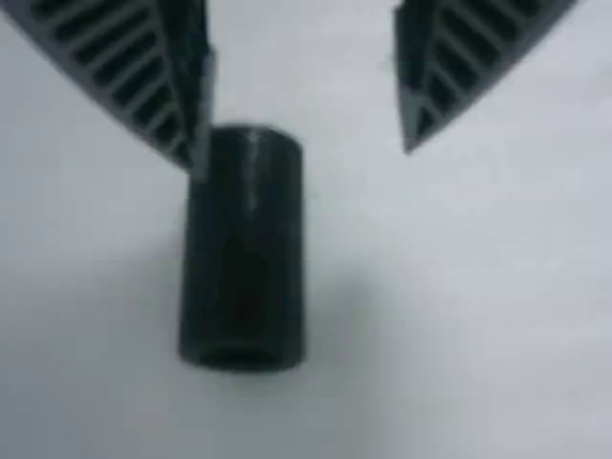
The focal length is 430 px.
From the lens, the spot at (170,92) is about 76 millimetres away.
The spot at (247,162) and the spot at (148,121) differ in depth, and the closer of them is the spot at (148,121).
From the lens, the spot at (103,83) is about 68 millimetres away.
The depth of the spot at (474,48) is 68 millimetres.
